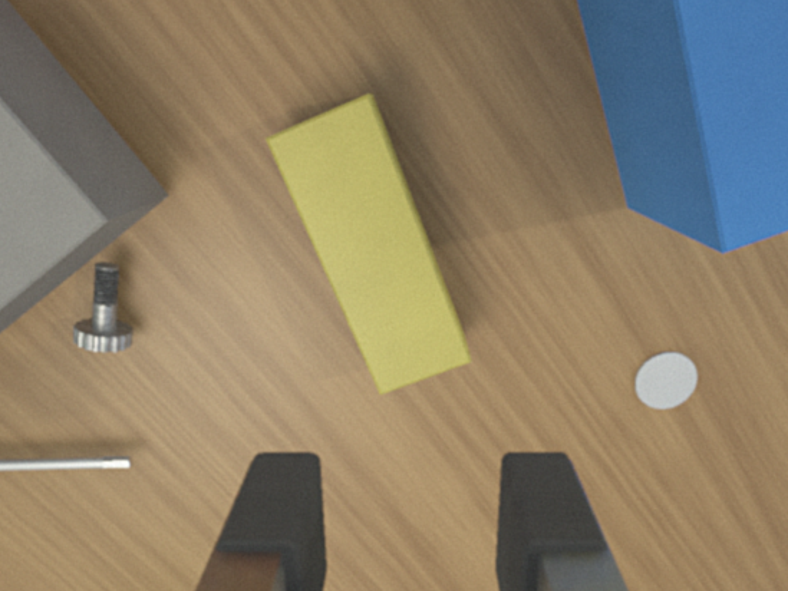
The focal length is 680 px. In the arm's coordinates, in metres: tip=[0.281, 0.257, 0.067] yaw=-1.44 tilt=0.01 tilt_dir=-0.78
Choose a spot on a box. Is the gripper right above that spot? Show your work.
Box: pixel (747, 106)
Where the gripper would land: (406, 318)
Offset right in the picture ≈ 0.074 m
Offset up in the picture ≈ 0.064 m
Picture right, in the arm's axes = (cos(yaw), sin(yaw)) = (cos(-1.44), sin(-1.44)) = (0.130, -0.991)
Picture up, in the arm's axes = (-sin(yaw), cos(yaw)) = (0.991, 0.130)
Move = offset right × picture right + offset up × picture up = 0.074 × (0.130, -0.991) + 0.064 × (0.991, 0.130) = (0.073, -0.065) m
Target = tip + move = (0.281, 0.257) + (0.073, -0.065) = (0.354, 0.192) m
Length of the move = √(0.073² + (-0.065)²) = 0.098 m
Lined up (within 0.02 m)? 0.098 ≥ 0.02, so no
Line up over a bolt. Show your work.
Bolt: pixel (104, 316)
Where the gripper would land: (406, 318)
Offset right in the picture ≈ -0.103 m
Offset up in the picture ≈ -0.003 m
Picture right, in the arm's axes = (cos(yaw), sin(yaw)) = (cos(-1.44), sin(-1.44)) = (0.130, -0.991)
Picture up, in the arm's axes = (-sin(yaw), cos(yaw)) = (0.991, 0.130)
Move = offset right × picture right + offset up × picture up = -0.103 × (0.130, -0.991) + (-0.003) × (0.991, 0.130) = (-0.016, 0.102) m
Target = tip + move = (0.281, 0.257) + (-0.016, 0.102) = (0.265, 0.359) m
Length of the move = √((-0.016)² + 0.102²) = 0.103 m
Already lined up (within 0.02 m)? 0.103 ≥ 0.02, so no
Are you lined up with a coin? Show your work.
Coin: pixel (665, 379)
Where the gripper would land: (406, 318)
Offset right in the picture ≈ 0.097 m
Offset up in the picture ≈ -0.032 m
Picture right, in the arm's axes = (cos(yaw), sin(yaw)) = (cos(-1.44), sin(-1.44)) = (0.130, -0.991)
Picture up, in the arm's axes = (-sin(yaw), cos(yaw)) = (0.991, 0.130)
Move = offset right × picture right + offset up × picture up = 0.097 × (0.130, -0.991) + (-0.032) × (0.991, 0.130) = (-0.019, -0.100) m
Target = tip + move = (0.281, 0.257) + (-0.019, -0.100) = (0.262, 0.157) m
Length of the move = √((-0.019)² + (-0.100)²) = 0.102 m
Lined up (within 0.02 m)? 0.102 ≥ 0.02, so no
